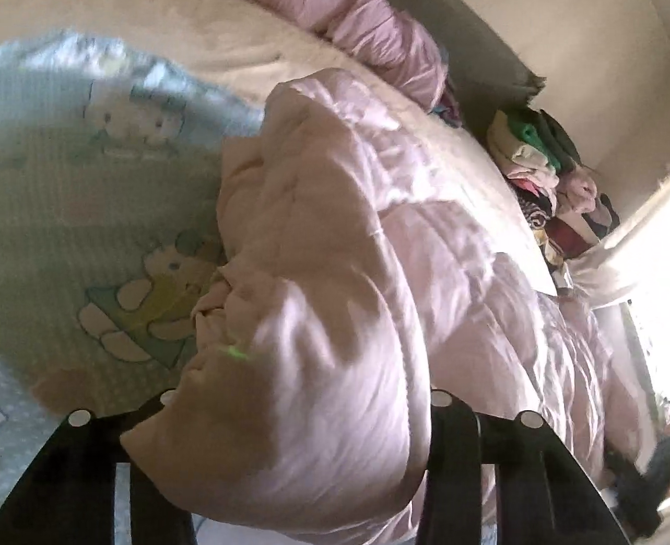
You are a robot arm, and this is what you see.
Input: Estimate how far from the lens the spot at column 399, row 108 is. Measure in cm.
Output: Close to 83.9 centimetres.
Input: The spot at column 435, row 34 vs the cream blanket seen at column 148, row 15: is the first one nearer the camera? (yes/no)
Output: No.
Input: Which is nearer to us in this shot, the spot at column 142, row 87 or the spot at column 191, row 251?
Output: I'd say the spot at column 191, row 251.
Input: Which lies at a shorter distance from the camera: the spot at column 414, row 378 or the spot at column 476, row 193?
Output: The spot at column 414, row 378, I think.
